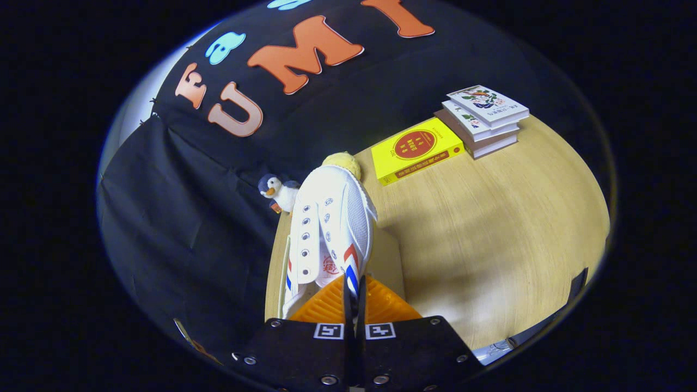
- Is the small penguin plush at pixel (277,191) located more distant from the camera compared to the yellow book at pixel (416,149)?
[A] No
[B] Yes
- B
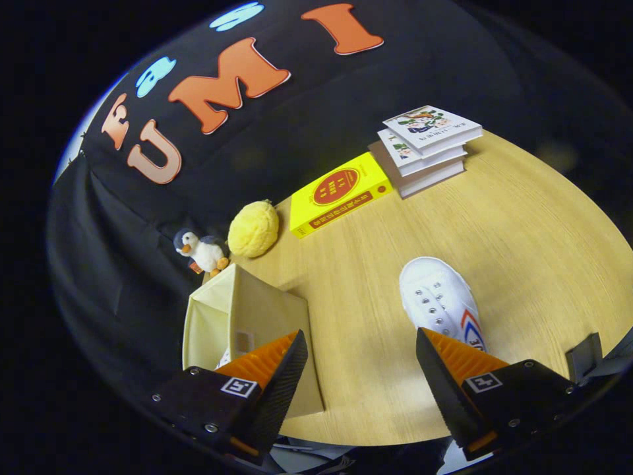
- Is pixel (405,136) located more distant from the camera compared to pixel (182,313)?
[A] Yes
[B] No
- B
